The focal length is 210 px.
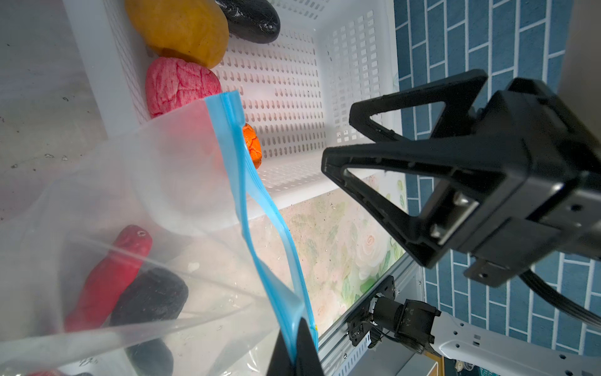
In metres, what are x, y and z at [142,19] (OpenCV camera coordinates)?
(-0.105, -0.122, 0.148)

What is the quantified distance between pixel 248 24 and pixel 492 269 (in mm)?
297

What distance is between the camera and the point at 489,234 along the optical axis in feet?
0.287

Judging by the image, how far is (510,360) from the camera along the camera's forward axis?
298mm

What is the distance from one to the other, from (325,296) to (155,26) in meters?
0.427

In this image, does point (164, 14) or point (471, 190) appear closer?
point (471, 190)

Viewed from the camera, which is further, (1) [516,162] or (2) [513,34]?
(2) [513,34]

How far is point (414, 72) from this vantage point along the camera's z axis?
1.939 ft

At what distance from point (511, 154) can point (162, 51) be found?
0.734ft

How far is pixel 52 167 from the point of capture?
0.180 meters

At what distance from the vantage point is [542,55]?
423mm

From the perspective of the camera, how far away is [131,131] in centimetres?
13.4

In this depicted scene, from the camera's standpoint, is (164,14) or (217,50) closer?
(164,14)

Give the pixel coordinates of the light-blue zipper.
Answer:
(240, 182)

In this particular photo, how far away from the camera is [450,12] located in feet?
1.650

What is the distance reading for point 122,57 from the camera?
13.4cm

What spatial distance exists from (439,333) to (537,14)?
60.5cm

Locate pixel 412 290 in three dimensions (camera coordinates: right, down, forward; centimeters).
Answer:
(38.8, 25.8, 68.1)
